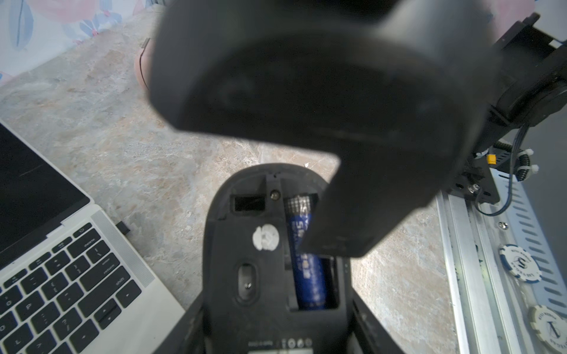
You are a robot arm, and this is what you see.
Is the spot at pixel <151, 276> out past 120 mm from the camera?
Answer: Yes
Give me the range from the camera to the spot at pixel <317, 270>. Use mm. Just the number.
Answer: 74
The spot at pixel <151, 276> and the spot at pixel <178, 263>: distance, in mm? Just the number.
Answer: 24
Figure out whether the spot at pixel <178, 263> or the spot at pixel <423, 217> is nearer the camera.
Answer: spot at pixel <178, 263>
